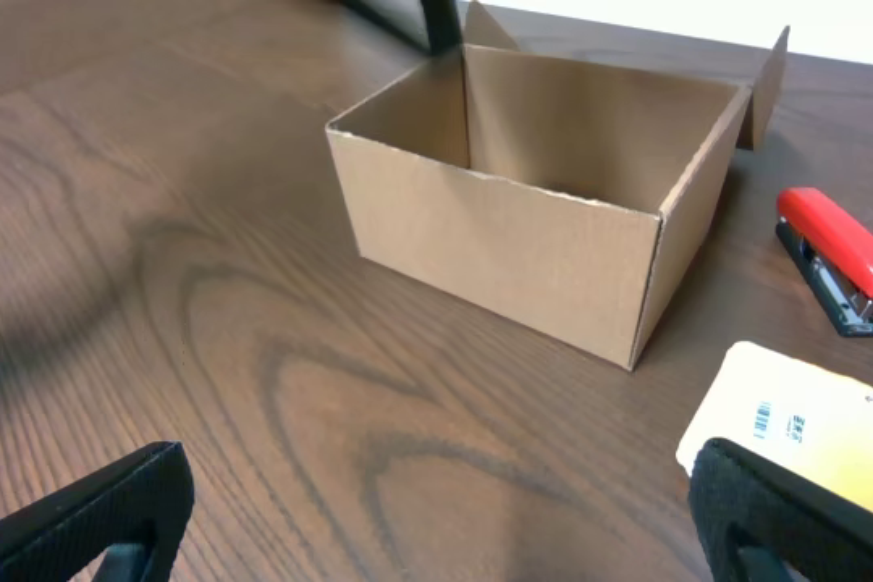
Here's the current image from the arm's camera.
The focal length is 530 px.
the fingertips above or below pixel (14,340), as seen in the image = below
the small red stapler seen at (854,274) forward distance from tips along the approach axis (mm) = 170
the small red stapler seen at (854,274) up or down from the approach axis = down
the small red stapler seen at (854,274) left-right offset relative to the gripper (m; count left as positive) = -0.207
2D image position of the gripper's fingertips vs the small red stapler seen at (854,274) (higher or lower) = lower
